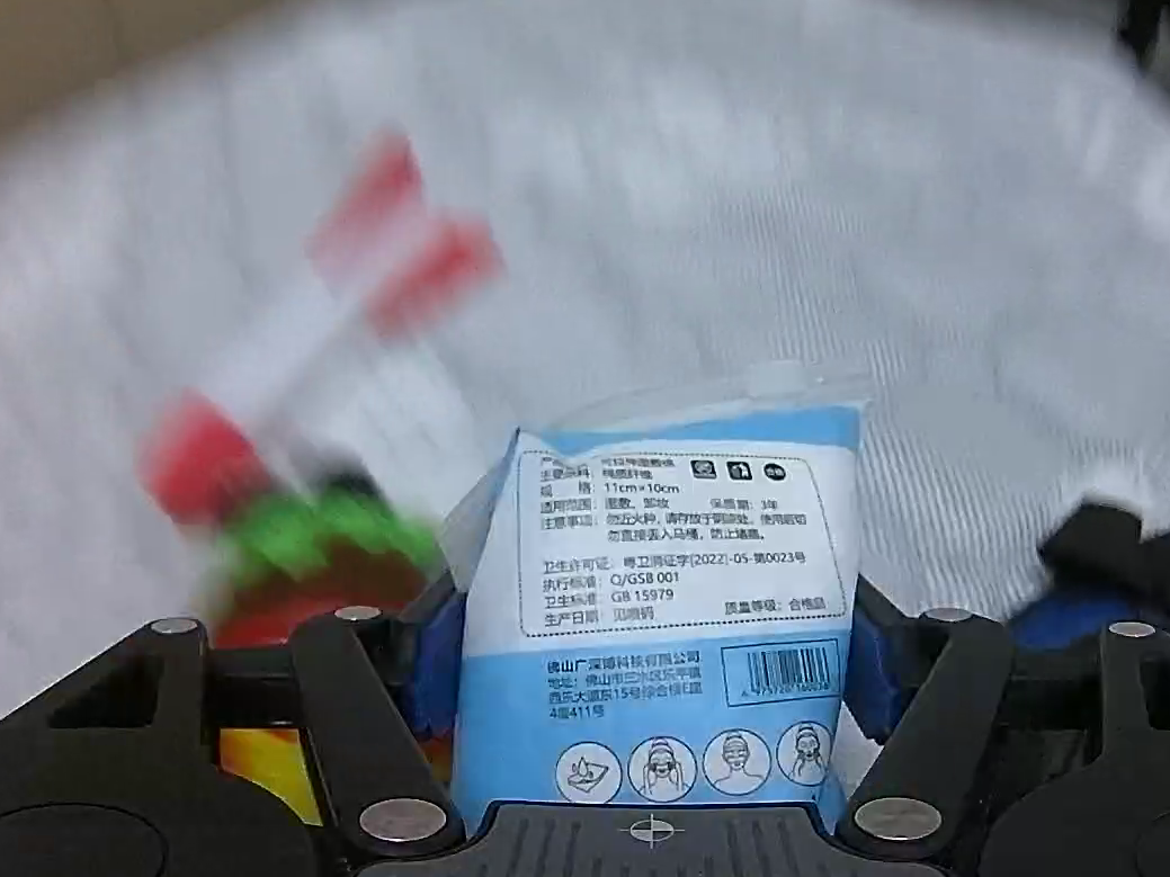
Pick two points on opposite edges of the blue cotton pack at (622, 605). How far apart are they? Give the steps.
Real size ~ 5.3 cm
Opposite edges: (467, 603), (850, 609)
Size in pixels = sqrt((850 - 467)**2 + (609 - 603)**2) = 383 px
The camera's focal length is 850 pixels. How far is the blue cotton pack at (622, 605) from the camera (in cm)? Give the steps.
Distance = focal length * real size / size in pixels = 850 * 5.3 / 383 = 11.8 cm
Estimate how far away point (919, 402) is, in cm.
27.4
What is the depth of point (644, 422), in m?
0.132
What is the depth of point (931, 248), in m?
0.331
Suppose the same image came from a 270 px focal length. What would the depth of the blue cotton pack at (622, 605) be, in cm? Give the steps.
Distance = focal length * real size / size in pixels = 270 * 5.3 / 383 = 3.7 cm
